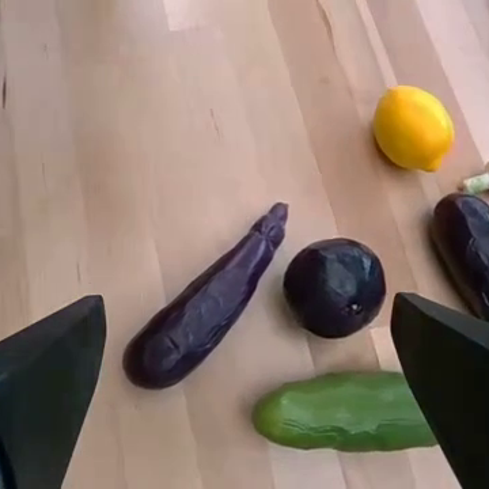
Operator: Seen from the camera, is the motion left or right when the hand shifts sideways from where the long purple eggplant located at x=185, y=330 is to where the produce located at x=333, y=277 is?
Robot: right
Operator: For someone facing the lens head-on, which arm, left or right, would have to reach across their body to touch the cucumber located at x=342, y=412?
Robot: right
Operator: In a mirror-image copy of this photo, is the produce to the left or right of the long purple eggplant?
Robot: left
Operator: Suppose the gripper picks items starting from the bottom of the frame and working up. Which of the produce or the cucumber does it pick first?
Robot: the cucumber
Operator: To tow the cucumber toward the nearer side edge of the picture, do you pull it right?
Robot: yes
